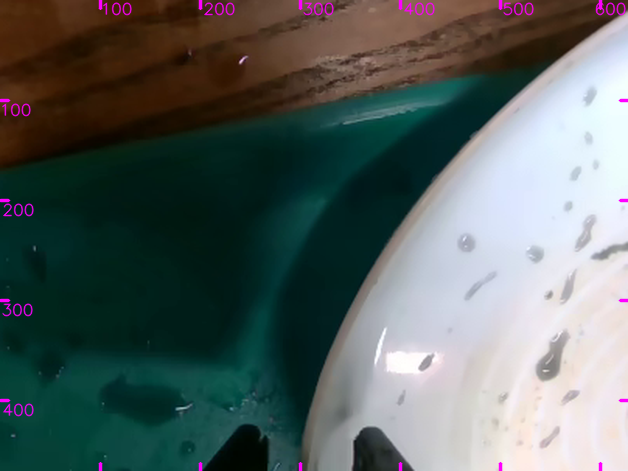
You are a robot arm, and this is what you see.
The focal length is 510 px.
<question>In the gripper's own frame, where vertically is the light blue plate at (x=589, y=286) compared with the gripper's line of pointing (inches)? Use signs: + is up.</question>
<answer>0.9</answer>
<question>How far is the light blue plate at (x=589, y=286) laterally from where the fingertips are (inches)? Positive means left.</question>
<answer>-2.3</answer>
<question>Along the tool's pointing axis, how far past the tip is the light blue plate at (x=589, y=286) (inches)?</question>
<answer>0.8</answer>
